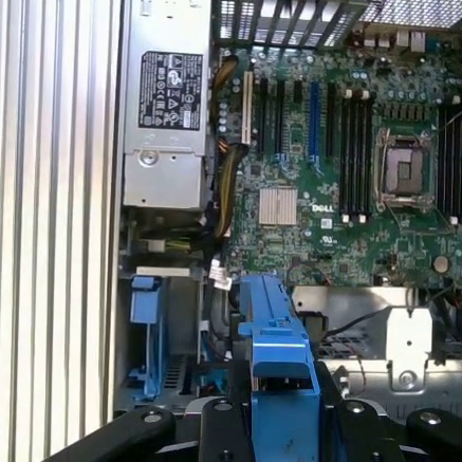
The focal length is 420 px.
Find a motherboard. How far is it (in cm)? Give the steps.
Position in the image: (355, 191)
Edge pixels: (345, 51), (345, 284)
Apparent span = 284 - 51 = 233 px
Actual span ≈ 28.6 cm
Depth = focal length × actual span / apparent span = 420 × 28.6 / 233 = 51.6 cm
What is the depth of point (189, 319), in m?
0.483
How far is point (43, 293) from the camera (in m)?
0.498
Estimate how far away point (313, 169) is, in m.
0.500
